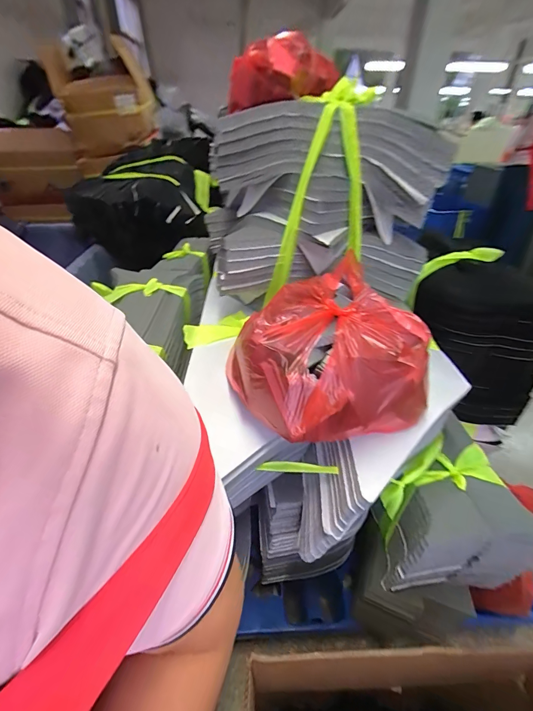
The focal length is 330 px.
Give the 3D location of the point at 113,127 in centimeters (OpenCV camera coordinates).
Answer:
(-66.4, -99.3, 143.1)

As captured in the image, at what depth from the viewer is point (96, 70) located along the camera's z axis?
1.425 meters

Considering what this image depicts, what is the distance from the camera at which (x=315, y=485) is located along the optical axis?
59.2cm

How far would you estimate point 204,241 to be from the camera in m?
1.087

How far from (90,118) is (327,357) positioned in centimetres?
165.7

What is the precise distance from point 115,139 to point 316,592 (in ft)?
6.172

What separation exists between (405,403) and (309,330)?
0.172m

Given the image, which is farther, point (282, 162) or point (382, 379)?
point (282, 162)

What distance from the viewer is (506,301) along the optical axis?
2.310ft

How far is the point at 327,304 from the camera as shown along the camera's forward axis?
1.487ft

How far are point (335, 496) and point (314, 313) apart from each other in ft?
0.935

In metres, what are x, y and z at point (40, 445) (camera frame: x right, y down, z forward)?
(-0.072, 0.029, 0.105)

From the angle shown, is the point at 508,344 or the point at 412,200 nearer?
the point at 412,200

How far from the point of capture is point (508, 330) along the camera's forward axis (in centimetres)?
73.6

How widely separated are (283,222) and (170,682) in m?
0.636

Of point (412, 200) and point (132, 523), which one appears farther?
point (412, 200)

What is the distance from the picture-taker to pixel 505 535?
58.1 cm

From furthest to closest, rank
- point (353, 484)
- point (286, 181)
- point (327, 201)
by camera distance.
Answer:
point (286, 181)
point (327, 201)
point (353, 484)

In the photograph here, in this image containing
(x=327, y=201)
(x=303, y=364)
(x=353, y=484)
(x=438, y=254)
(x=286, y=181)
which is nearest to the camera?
(x=303, y=364)

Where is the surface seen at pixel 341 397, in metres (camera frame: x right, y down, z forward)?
(0.093, 0.052, 0.406)

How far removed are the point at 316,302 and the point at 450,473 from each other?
0.475 m

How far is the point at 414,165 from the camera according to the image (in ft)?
1.858

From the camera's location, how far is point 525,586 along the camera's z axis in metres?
0.762
